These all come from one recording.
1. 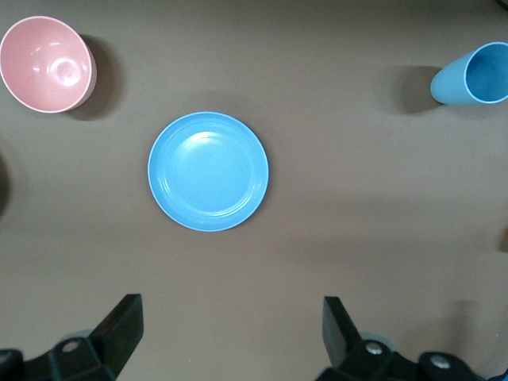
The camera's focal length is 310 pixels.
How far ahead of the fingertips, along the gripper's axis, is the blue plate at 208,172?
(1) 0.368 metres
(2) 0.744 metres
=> (1)
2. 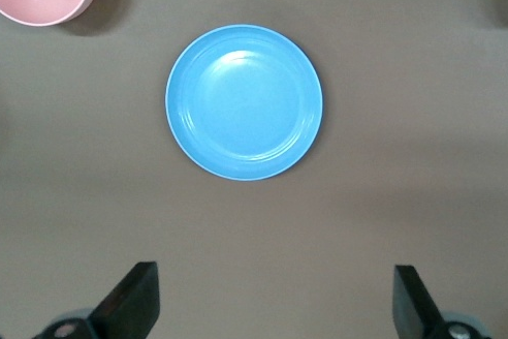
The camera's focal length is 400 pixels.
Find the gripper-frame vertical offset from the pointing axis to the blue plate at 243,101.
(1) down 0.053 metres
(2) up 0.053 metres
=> (2)
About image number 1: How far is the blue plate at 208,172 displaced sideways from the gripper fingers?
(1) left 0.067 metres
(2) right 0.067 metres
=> (1)
